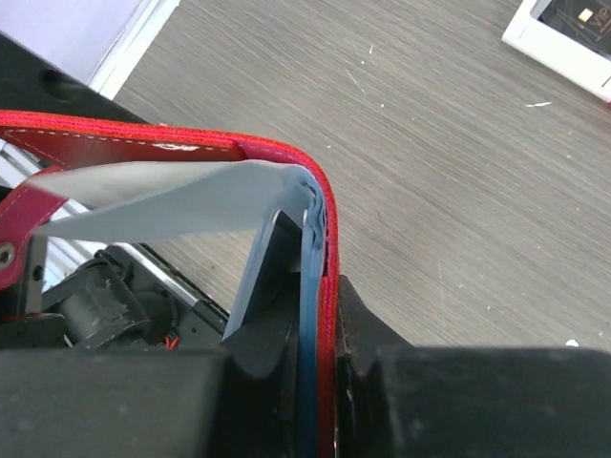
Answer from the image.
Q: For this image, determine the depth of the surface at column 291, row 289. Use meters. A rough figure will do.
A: Approximately 0.12 m.
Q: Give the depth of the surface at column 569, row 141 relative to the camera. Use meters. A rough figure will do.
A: That's 0.40 m.
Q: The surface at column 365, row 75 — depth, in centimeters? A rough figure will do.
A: The surface at column 365, row 75 sits about 46 cm away.
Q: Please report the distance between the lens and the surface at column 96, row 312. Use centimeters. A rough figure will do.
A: Around 35 cm.
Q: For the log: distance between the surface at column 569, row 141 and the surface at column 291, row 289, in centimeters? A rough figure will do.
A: 40 cm or so.
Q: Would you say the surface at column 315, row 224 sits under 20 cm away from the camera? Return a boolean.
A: true
